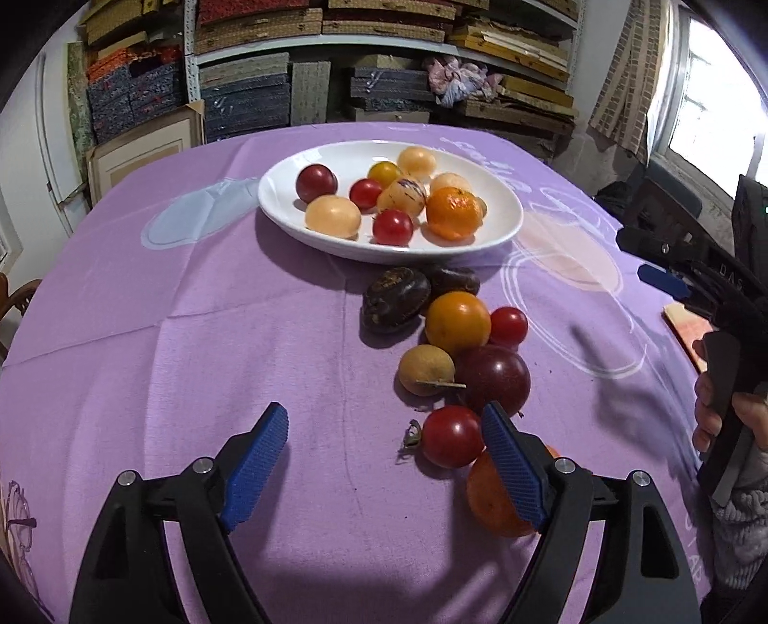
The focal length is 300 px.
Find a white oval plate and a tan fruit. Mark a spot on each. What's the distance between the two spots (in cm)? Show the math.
White oval plate: pixel (287, 191), depth ≈ 26.6 cm
Tan fruit: pixel (425, 369), depth ≈ 14.3 cm
Offset across the image ≈ 19.8 cm
Depth offset = 26.6 - 14.3 = 12.3 cm
Straight-line distance = sqrt(offset across the image^2 + depth offset^2) = sqrt(19.8^2 + 12.3^2) = 23.3 cm
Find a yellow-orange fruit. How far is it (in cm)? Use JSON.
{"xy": [458, 323], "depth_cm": 15.3}
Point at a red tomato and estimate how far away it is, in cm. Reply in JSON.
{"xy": [451, 436], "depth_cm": 11.9}
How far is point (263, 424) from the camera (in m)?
0.095
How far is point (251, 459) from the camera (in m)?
0.078
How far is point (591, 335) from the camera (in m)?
0.199
